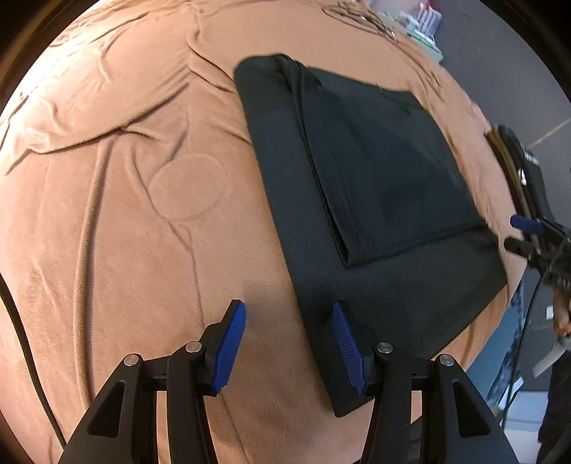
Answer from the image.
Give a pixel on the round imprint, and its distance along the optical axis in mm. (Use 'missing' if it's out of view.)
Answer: <188, 186>, 133 millimeters
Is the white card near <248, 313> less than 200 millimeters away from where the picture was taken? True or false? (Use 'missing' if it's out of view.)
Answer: missing
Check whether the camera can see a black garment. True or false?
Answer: true
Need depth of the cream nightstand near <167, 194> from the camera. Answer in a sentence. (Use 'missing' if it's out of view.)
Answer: missing
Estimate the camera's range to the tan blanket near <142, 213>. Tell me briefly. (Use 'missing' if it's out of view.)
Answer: Depth: 119 millimeters.
